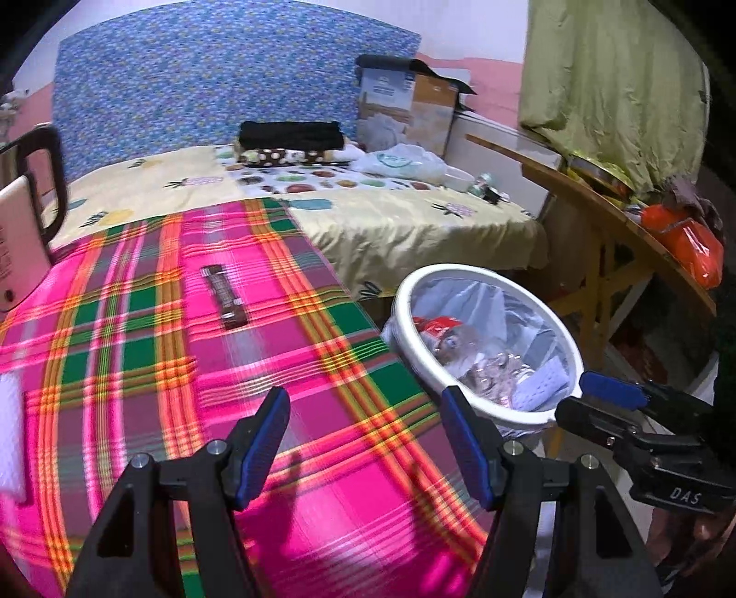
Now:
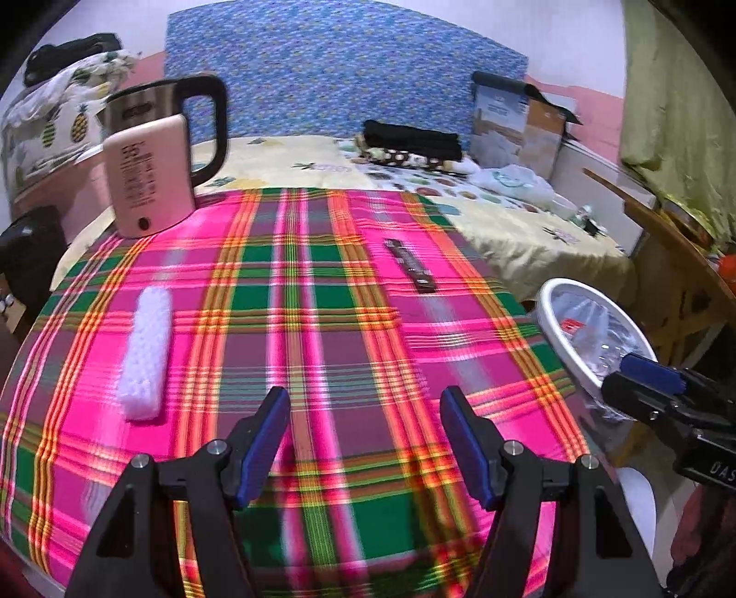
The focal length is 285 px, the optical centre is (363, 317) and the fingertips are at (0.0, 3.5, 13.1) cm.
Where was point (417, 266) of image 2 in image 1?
[229, 294]
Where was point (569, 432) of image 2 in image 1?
[425, 483]
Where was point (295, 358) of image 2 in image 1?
[102, 432]
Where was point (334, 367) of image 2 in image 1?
[133, 438]
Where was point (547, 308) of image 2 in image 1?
[403, 311]
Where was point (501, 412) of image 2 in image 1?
[314, 475]
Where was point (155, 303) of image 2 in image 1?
[7, 391]
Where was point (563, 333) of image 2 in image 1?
[426, 340]
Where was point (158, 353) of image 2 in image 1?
[13, 442]
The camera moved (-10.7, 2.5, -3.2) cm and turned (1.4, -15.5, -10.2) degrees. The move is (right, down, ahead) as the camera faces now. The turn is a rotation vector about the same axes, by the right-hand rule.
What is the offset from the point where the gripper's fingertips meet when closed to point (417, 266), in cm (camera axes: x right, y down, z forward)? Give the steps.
Match in image 1: (229, 294)
Lens distortion: too large to triangulate
Depth by eye ≈ 29.4 cm
Right of the camera ≈ 5.7 cm
Down from the camera ≈ -5.5 cm
From the fingertips = (right, down, depth) - fingertips = (5.7, -5.5, 29.4) - (0.0, 3.5, 13.1) = (5.7, -9.0, 16.3) cm
Would closing now pinch that exact spot? no
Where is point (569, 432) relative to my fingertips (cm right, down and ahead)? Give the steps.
Match in image 1: (425, 483)
Lens distortion: too large to triangulate
Depth by eye ≈ 17.2 cm
Right of the camera ≈ 16.7 cm
Down from the camera ≈ 9.3 cm
From the fingertips = (right, down, depth) - fingertips = (16.7, 9.3, 17.2) - (0.0, 3.5, 13.1) = (16.7, 5.8, 4.1) cm
Would closing now pinch that exact spot? no
